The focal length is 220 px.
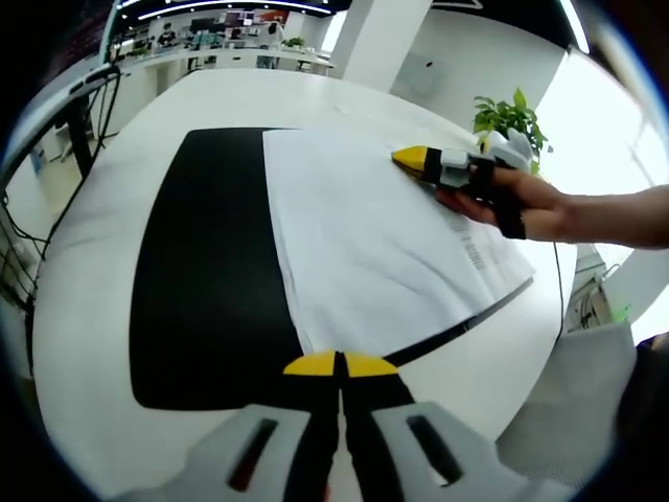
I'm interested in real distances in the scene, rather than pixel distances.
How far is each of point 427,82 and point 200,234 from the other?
3.507 metres

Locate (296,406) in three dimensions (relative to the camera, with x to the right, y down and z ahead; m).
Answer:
(-0.015, 0.057, 0.066)

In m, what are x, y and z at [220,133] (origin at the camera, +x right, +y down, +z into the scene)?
(-0.158, -0.160, 0.237)

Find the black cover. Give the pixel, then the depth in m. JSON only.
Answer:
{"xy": [198, 271], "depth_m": 0.126}

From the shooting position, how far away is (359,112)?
1.482 ft

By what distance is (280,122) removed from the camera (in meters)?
0.296

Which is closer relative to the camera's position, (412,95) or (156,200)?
(156,200)

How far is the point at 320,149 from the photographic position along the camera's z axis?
26.2 cm

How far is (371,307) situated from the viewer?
146mm

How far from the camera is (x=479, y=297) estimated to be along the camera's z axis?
18.0 cm

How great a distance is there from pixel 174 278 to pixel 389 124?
1.713ft

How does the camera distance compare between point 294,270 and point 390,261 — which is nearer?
point 294,270

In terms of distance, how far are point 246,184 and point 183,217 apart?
68 mm

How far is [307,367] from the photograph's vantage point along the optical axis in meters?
0.092

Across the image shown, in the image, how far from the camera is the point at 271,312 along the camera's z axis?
0.128 meters

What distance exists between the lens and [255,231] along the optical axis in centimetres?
16.0

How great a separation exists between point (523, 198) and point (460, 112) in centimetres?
288.4

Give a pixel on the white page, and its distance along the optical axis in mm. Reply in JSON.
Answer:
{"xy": [366, 241], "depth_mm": 183}

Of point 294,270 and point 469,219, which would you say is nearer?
point 294,270
